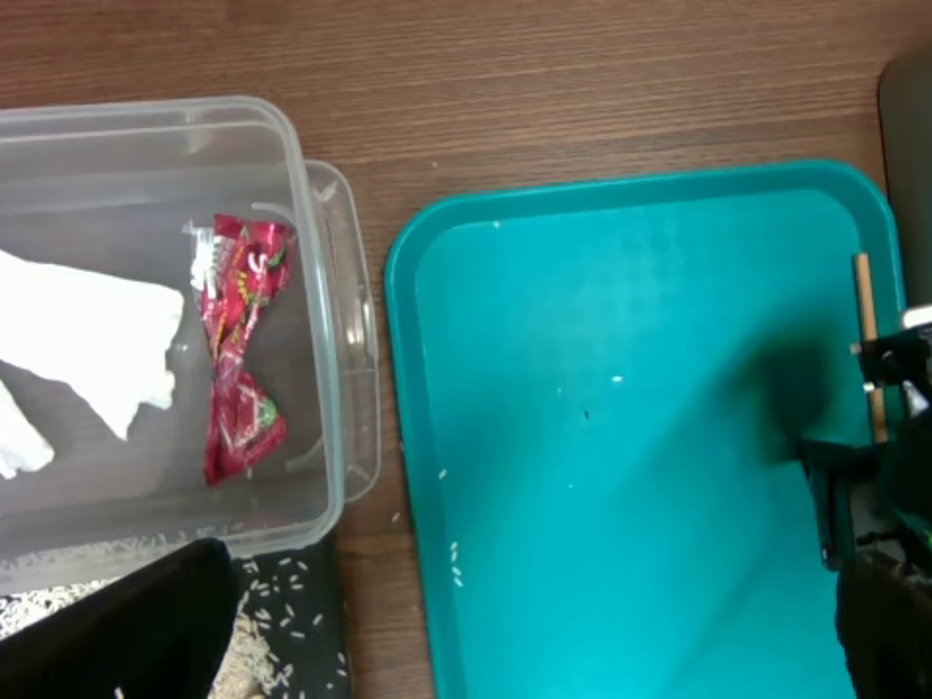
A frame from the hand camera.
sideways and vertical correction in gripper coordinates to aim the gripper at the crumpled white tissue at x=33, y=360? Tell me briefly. The gripper should go 24.9 centimeters left and 6.7 centimeters down.
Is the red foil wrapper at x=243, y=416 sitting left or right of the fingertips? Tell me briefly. Left, as far as I can tell.
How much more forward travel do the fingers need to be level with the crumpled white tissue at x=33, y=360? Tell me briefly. About 20.3 centimeters.
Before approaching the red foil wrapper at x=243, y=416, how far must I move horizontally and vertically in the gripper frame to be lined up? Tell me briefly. Move 15.2 centimeters left and 10.0 centimeters down.
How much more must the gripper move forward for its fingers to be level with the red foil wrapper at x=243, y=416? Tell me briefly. Approx. 20.4 centimeters.
